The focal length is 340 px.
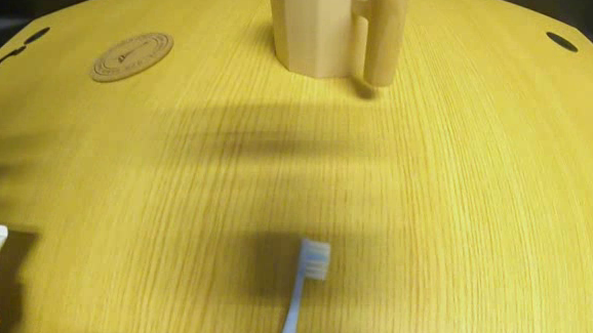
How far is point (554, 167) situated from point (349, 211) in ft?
0.557

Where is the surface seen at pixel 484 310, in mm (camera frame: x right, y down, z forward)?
(100, 80, 136)

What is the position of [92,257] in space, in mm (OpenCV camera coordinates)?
(-120, 55, 160)

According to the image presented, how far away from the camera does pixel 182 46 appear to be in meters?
0.288

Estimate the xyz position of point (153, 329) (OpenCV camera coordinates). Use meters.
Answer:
(-0.073, 0.090, 0.135)

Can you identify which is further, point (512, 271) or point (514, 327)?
point (512, 271)

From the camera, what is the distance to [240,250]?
0.162 meters

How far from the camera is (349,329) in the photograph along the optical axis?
135mm

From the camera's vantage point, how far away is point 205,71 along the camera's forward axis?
0.846 feet

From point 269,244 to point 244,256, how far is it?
0.048 feet

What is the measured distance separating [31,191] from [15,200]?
0.062 feet

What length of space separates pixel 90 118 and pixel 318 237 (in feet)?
0.707

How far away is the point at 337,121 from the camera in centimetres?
21.6

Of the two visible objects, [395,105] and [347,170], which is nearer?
[347,170]

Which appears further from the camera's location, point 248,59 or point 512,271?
point 248,59

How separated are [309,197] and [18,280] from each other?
205 mm

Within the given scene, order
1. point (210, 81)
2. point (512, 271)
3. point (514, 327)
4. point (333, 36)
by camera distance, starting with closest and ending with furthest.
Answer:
point (514, 327)
point (512, 271)
point (333, 36)
point (210, 81)

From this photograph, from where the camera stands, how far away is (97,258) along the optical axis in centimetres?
16.0

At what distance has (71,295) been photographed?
0.476 ft

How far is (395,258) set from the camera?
0.157m

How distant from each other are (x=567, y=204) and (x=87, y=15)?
0.644m

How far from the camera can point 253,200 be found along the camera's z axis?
180mm

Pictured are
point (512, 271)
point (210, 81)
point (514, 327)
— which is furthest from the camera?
point (210, 81)
